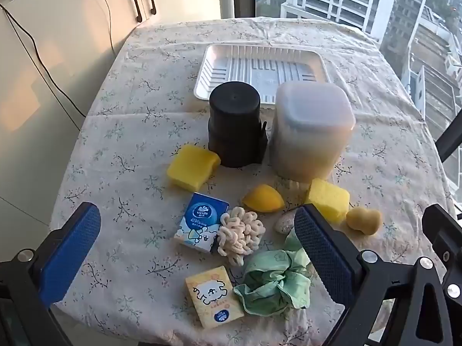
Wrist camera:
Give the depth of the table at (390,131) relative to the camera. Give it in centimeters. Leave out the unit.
37.0
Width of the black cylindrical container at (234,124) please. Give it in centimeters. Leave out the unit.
7.5
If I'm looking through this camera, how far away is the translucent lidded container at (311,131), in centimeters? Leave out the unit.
26.5
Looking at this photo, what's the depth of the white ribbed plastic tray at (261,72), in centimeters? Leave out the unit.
50.4
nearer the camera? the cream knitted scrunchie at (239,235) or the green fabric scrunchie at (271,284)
green fabric scrunchie
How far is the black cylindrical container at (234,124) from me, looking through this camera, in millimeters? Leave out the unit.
305
